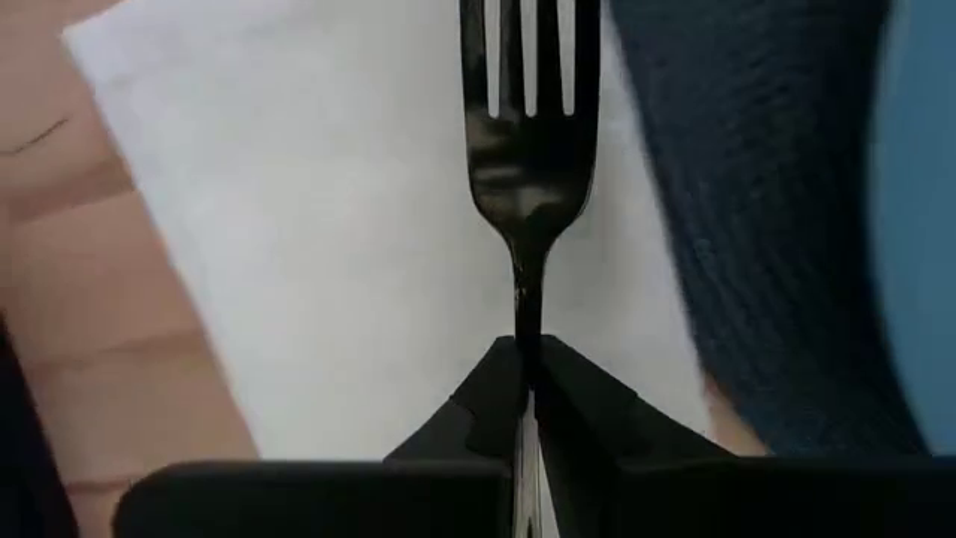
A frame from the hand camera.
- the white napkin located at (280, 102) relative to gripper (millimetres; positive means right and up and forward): [-64, 55, 39]
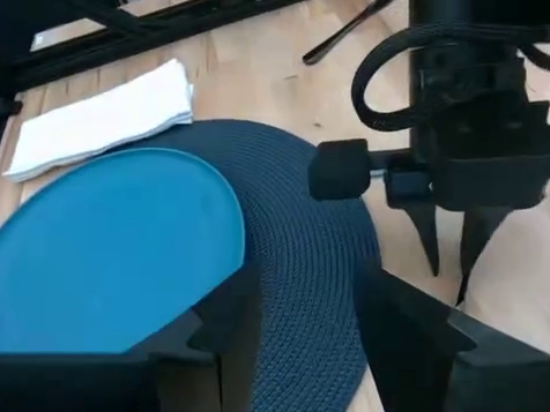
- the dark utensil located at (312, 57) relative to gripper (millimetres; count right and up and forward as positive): [45, 72, 417]
